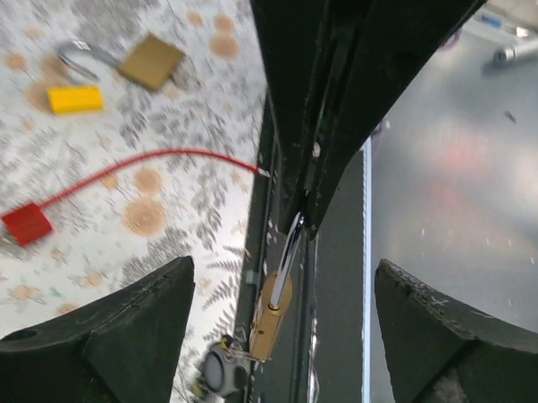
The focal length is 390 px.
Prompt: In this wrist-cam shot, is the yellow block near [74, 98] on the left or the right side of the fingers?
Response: left

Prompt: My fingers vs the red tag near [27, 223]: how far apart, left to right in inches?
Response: left by 9.2 in

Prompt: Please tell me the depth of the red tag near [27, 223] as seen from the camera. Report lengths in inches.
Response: 13.6 in

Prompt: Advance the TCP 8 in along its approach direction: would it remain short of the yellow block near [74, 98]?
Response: yes

